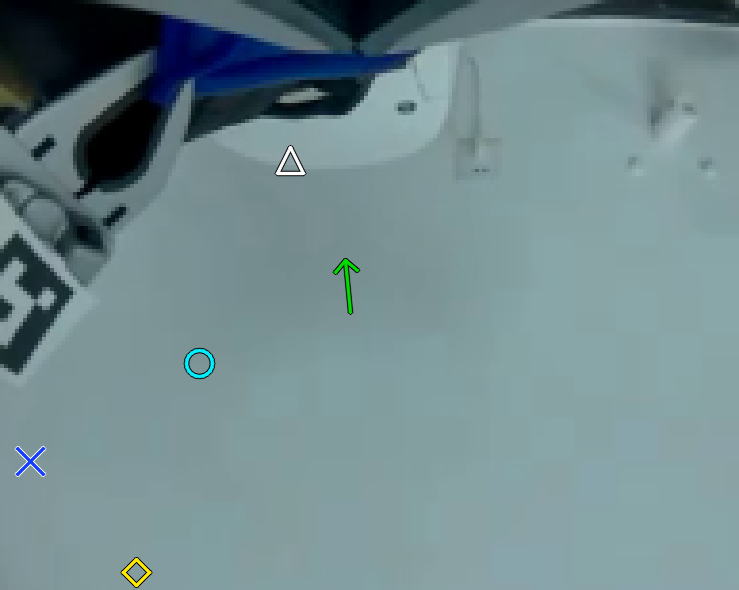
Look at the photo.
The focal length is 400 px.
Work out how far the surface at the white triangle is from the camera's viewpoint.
24.1 in or so.
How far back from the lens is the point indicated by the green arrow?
It's about 28.8 in away.
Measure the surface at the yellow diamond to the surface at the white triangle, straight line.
About 36.1 in.
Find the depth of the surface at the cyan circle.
I'd say 30.3 in.
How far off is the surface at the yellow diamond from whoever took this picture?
Roughly 28.3 in.
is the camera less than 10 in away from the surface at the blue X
No
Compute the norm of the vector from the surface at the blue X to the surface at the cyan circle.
Roughly 25.7 in.
